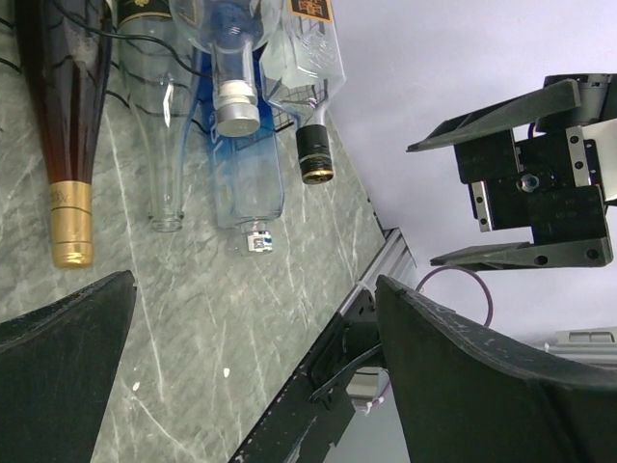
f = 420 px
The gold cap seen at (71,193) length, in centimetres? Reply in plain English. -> A ruler laid along the gold cap seen at (71,193) would read about 6.4 cm.
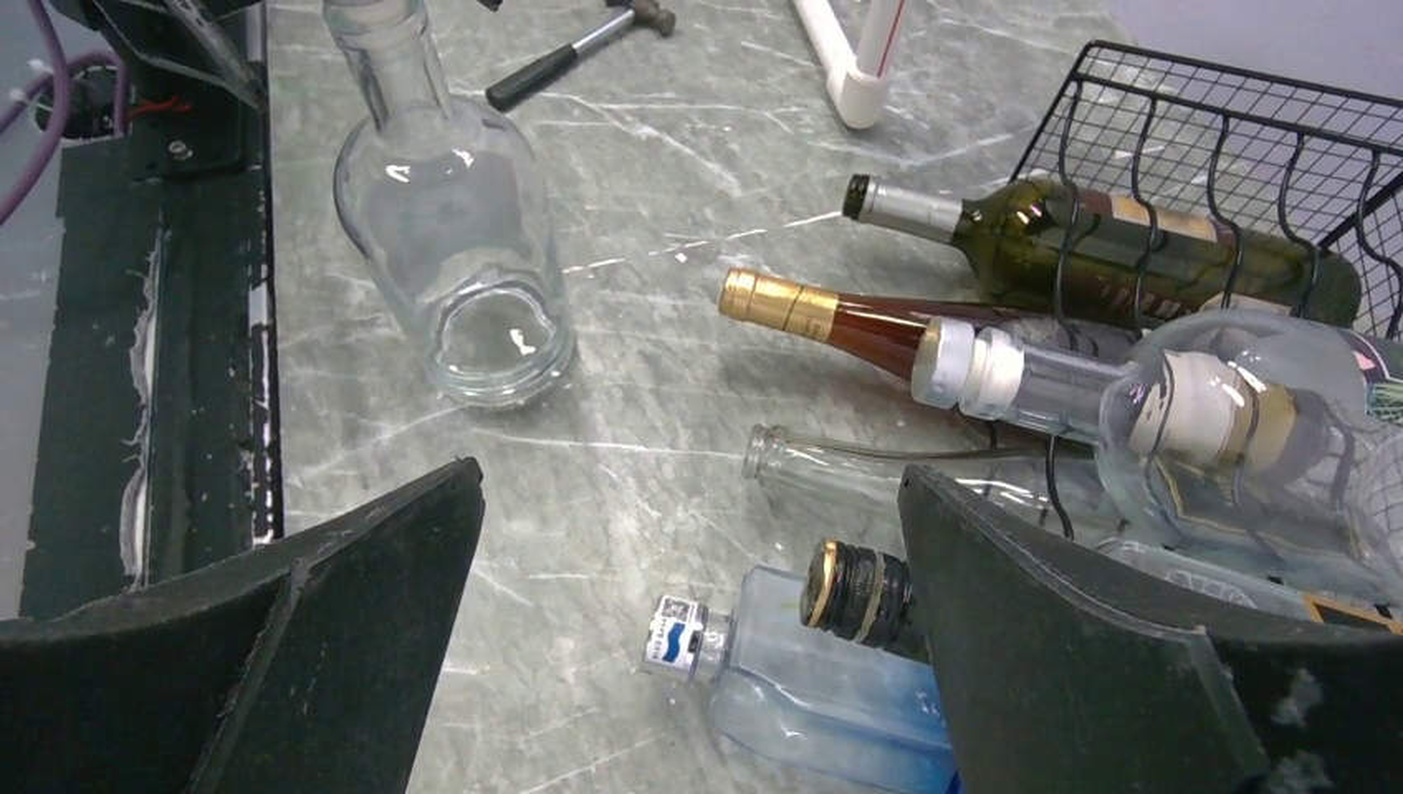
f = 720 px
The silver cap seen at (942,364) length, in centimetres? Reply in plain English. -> A ruler laid along the silver cap seen at (942,364) would read about 3.2 cm.
